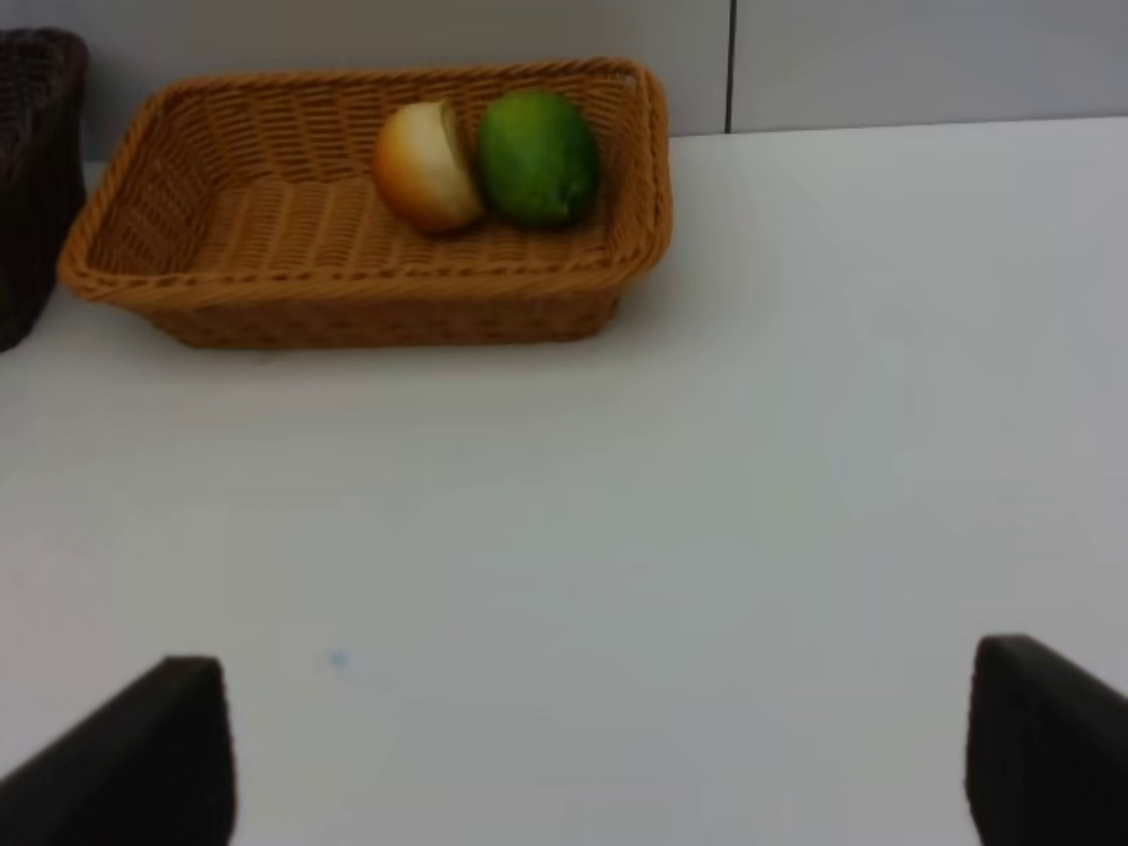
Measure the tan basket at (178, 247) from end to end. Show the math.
Actual size: about 27.8 cm
Opposite edges: (74, 224), (670, 195)
Size in the image = sqrt((670 - 74)^2 + (224 - 195)^2) = 597 px
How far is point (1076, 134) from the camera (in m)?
0.60
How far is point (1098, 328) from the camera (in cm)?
49.1
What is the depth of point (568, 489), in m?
0.45
